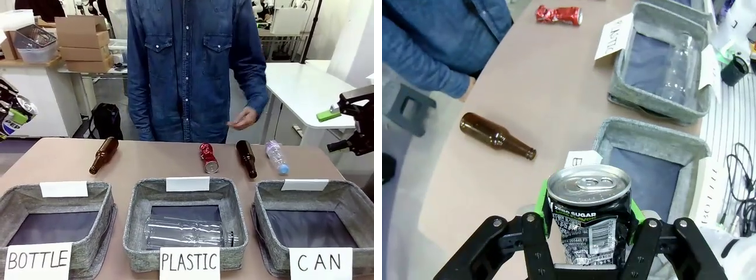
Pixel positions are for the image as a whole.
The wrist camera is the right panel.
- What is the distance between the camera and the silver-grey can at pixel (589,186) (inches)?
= 5.3
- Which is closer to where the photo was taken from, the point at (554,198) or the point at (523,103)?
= point at (554,198)
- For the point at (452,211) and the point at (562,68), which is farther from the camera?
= point at (562,68)
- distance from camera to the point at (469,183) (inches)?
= 17.2
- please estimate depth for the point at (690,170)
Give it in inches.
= 14.9
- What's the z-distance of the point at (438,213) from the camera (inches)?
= 16.7
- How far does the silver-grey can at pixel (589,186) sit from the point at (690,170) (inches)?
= 13.2
